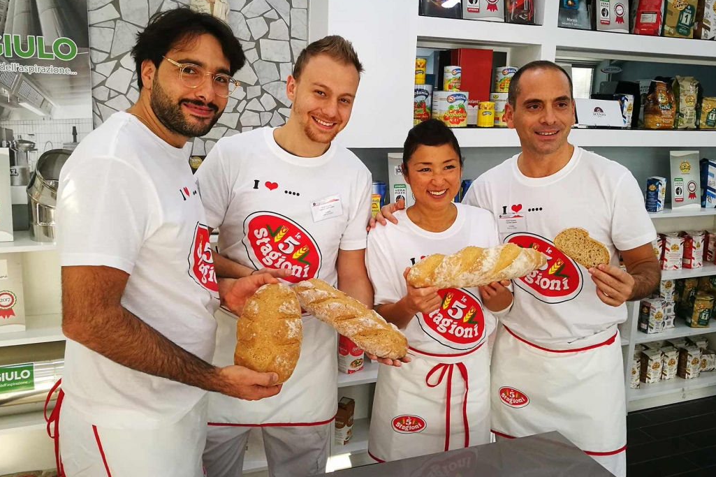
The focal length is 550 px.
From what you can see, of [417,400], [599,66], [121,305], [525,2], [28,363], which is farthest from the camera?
[599,66]

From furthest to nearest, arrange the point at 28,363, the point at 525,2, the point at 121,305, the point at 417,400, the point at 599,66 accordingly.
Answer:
the point at 599,66 > the point at 525,2 > the point at 28,363 > the point at 417,400 > the point at 121,305

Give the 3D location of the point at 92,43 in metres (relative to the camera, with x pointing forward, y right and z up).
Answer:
(2.68, -1.30, 0.95)

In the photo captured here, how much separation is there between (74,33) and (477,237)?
2135 mm

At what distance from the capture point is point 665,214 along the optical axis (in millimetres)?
3560

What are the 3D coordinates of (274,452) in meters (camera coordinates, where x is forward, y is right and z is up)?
(2.11, -0.32, -0.82)

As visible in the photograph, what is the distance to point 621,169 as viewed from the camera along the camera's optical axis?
195cm

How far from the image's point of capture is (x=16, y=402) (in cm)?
252

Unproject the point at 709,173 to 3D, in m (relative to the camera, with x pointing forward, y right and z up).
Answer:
(3.73, 2.45, 0.45)

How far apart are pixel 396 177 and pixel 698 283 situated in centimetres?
272

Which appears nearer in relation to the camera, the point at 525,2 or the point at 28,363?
the point at 28,363

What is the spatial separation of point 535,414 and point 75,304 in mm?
1610

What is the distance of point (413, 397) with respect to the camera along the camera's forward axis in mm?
1898

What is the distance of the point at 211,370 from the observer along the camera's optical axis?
1.42m

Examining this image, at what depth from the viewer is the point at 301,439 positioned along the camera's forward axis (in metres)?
2.07

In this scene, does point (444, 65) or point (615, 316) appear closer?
point (615, 316)

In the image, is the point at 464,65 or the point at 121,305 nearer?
the point at 121,305

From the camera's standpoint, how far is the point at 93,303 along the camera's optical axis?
1.26 meters

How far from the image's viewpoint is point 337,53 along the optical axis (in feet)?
5.87

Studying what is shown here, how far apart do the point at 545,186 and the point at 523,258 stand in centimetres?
38

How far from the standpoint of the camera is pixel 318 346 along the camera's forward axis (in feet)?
6.65

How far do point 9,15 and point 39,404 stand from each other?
1.78m

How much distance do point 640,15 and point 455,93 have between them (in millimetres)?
1370
